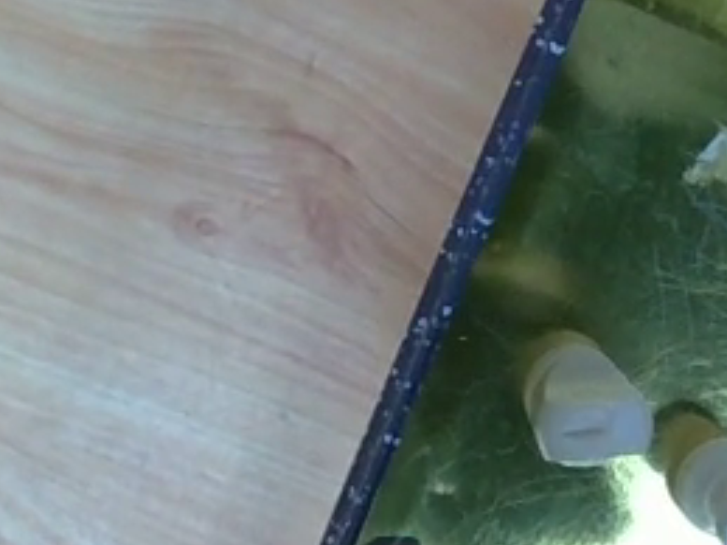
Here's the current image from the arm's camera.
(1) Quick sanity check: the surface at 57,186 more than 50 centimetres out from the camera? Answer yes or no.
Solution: no
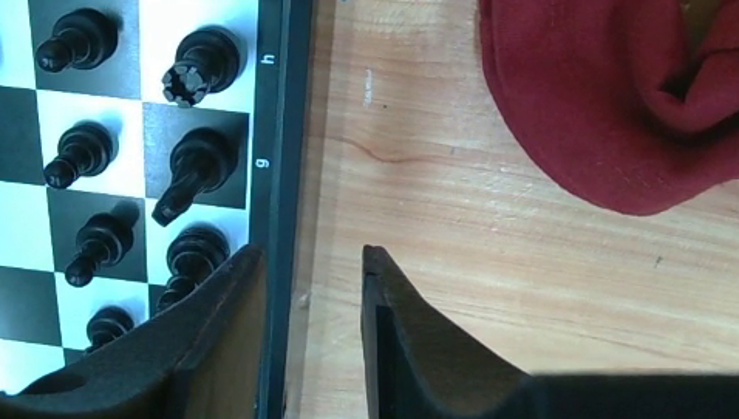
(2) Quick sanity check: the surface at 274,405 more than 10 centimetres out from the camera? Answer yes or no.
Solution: yes
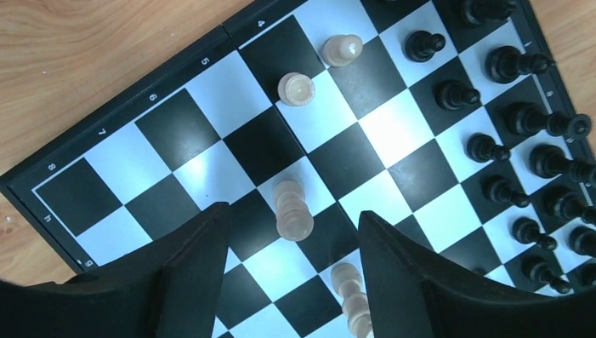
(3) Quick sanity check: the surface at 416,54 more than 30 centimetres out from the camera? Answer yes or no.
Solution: no
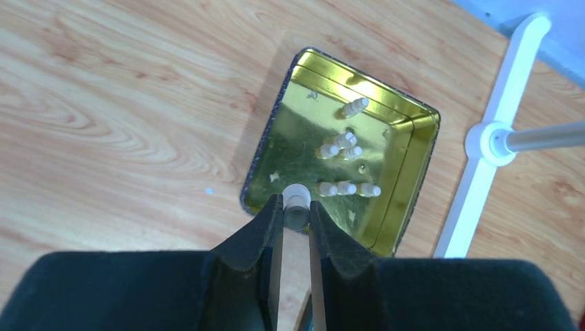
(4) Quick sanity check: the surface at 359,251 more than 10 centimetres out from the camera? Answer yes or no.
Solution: no
